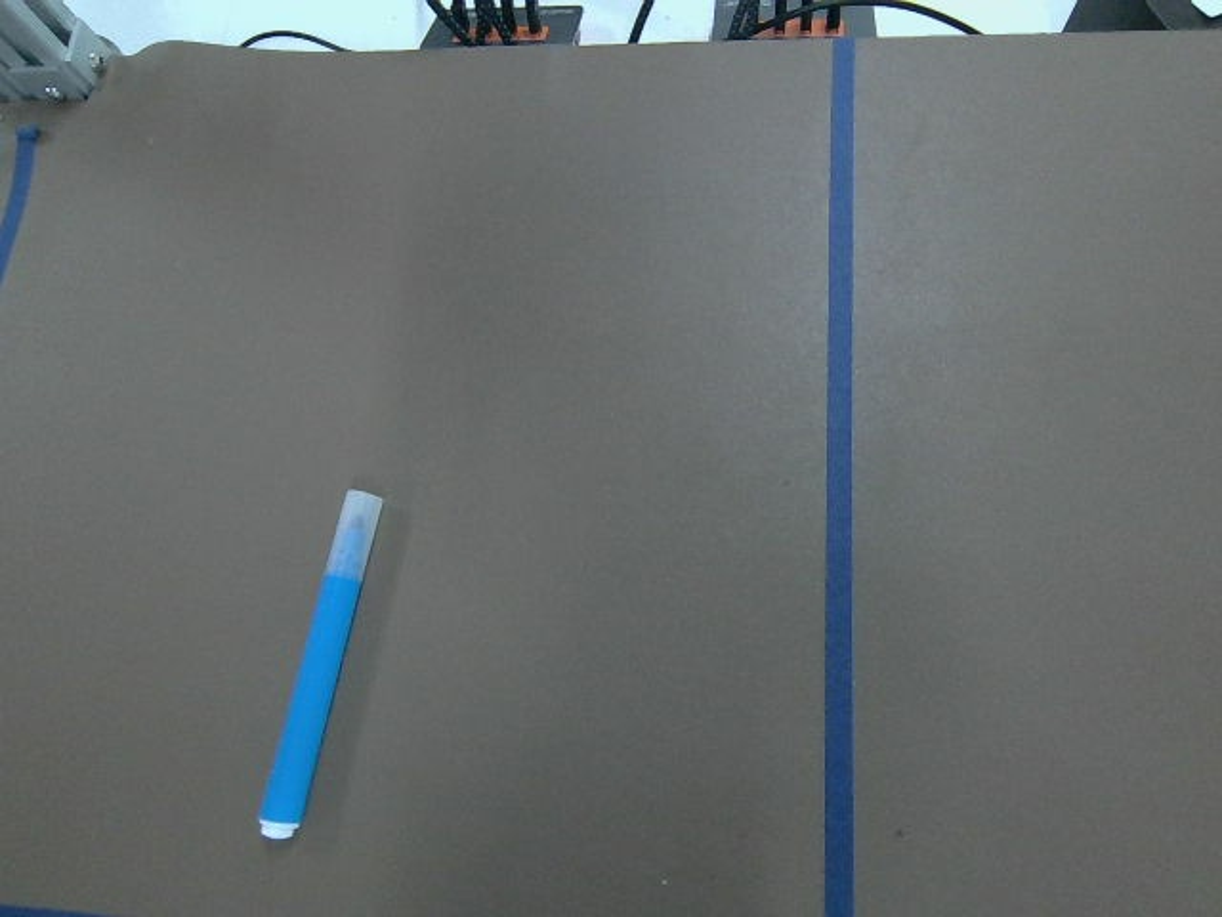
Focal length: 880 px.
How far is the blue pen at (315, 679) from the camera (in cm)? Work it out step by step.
True size ≈ 13.3 cm
Opposite edges: (276, 837), (363, 493)
Size in pixels = sqrt((363 - 276)^2 + (837 - 493)^2) = 355 px
Distance from the camera = focal length * true size / size in pixels = 880 * 13.3 / 355 = 33.0 cm
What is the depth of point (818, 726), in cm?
32.5
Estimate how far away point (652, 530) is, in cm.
35.4
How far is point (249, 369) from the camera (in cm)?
39.5
